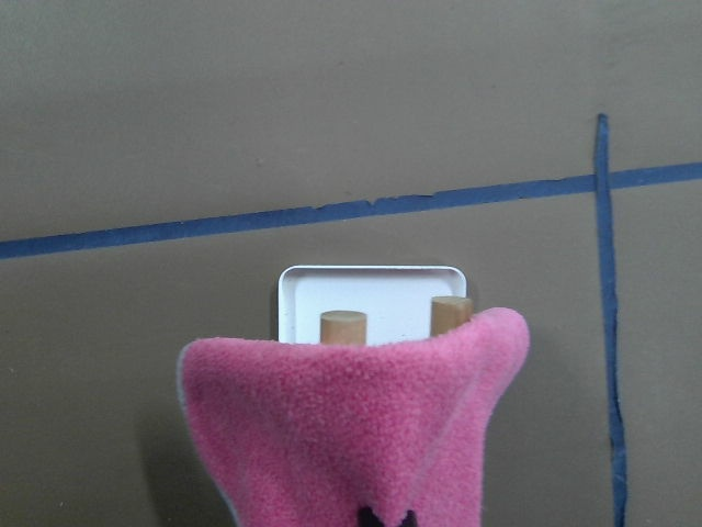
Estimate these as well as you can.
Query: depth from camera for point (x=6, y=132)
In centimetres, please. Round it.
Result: 29 cm
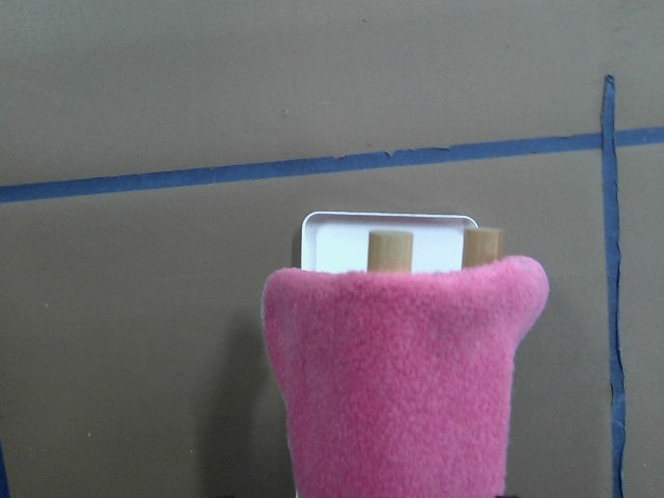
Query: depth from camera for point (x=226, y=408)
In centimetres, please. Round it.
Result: 31 cm
